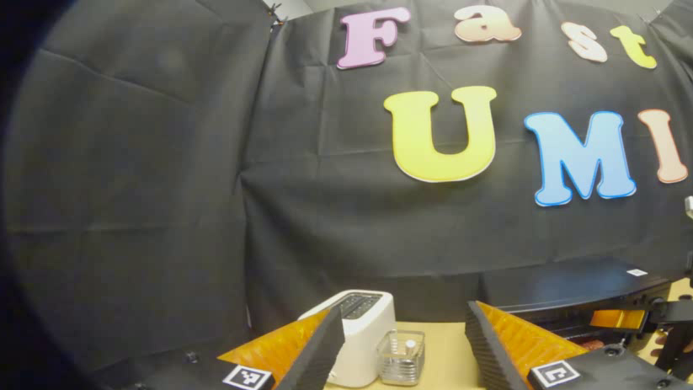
Operator: how far away is point [397, 247] from the camera in this shot
(a) 1102 mm
(b) 735 mm
(c) 327 mm
(d) 491 mm
Robot: (b) 735 mm
Operator: Looking at this photo, what's the depth of point [506, 8]?
(a) 1404 mm
(b) 741 mm
(c) 5045 mm
(d) 2661 mm
Robot: (b) 741 mm
Operator: From where this photo was taken, how far away is the toaster at [364, 333]?
(a) 201 mm
(b) 395 mm
(c) 776 mm
Robot: (b) 395 mm
Operator: closest to cam between point [589, 190] and point [279, 66]?
(a) point [279, 66]
(b) point [589, 190]
Robot: (b) point [589, 190]
